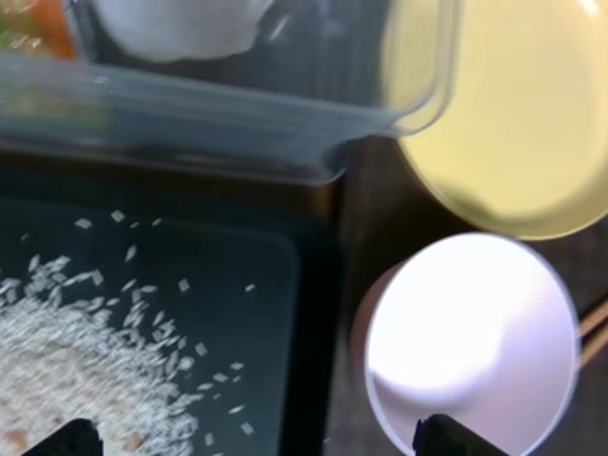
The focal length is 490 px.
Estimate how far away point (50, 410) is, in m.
0.233
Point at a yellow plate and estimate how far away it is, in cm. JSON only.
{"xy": [529, 158], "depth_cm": 29.9}
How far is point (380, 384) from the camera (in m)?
0.274
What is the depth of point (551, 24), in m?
0.302
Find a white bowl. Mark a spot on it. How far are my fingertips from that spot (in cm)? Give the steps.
Where the fingertips would meet: pixel (249, 443), depth ≈ 9.5 cm
White bowl: pixel (466, 323), depth ≈ 28.4 cm
Ahead = object depth - fingertip depth = 28.4 - 9.5 = 18.9 cm
Right of the fingertips ≈ 12.4 cm
Down from the fingertips ≈ -0.3 cm
Straight-line distance = √(ahead² + right² + down²) = √(18.9² + 12.4² + (-0.3)²) = 22.6 cm
